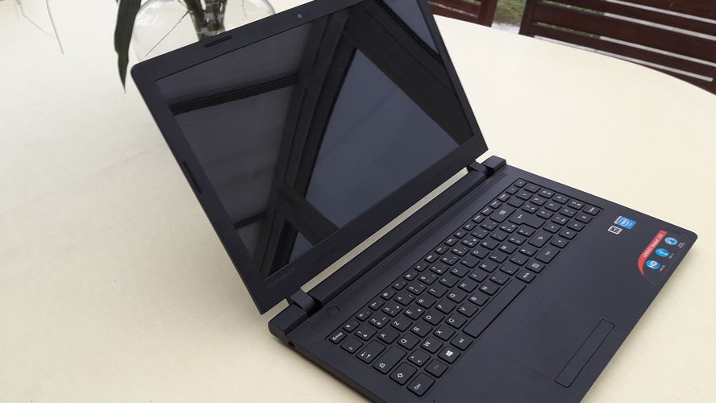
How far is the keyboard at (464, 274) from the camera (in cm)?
66.9
